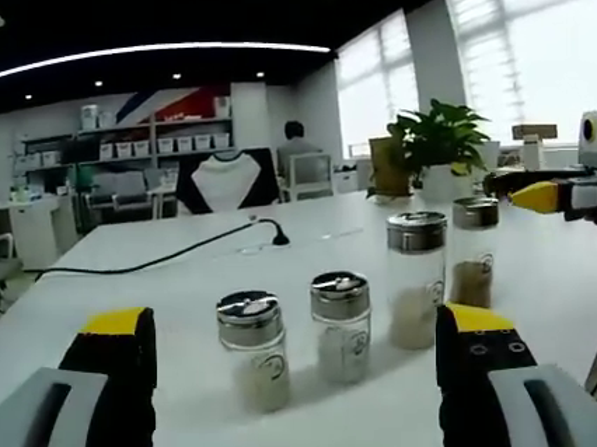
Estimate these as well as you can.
Range to the spot at (436, 45)? Report lengths in cm.
Answer: The spot at (436, 45) sits about 235 centimeters away.
Depth check: is the spot at (321, 138) in front of the spot at (369, 241) from the camera's point of view? True or false?
Answer: false
Could you estimate how far the spot at (307, 351) is from the camera? Report lengths in cm.
Answer: Somewhere near 27 centimeters.
